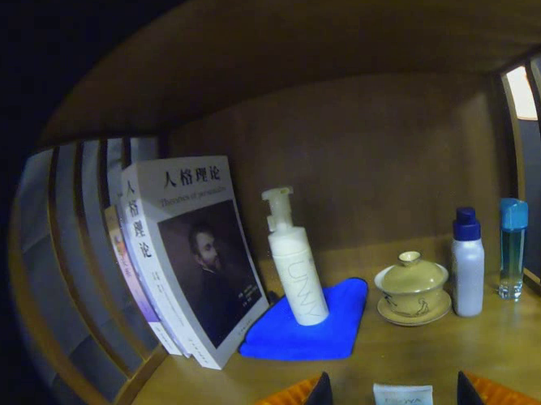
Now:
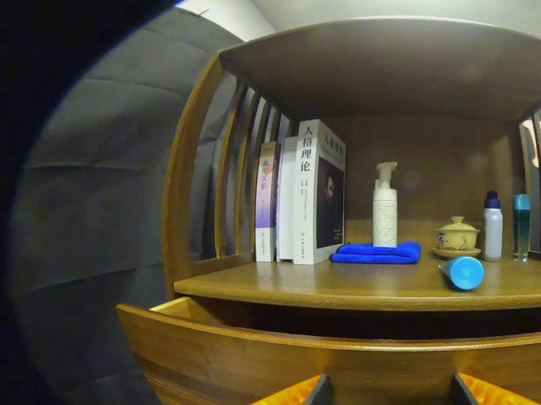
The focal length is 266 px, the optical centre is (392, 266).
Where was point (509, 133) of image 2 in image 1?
[486, 88]
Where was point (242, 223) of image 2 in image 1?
[127, 322]
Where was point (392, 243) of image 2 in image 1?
[317, 312]
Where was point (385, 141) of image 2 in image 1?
[284, 135]
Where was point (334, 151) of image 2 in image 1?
[196, 184]
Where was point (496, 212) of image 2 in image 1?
[473, 248]
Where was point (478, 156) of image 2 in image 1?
[437, 132]
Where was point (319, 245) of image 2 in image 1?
[219, 340]
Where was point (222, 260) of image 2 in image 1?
[135, 383]
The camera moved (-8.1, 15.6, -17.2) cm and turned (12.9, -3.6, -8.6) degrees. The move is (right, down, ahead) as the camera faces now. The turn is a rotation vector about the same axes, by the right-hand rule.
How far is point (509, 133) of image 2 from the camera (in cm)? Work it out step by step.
In image 1: (486, 88)
Lens distortion: too large to triangulate
Estimated depth ≈ 49.8 cm
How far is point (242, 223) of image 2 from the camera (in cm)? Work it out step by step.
In image 1: (127, 322)
Lens distortion: too large to triangulate
Estimated depth ≈ 36.2 cm
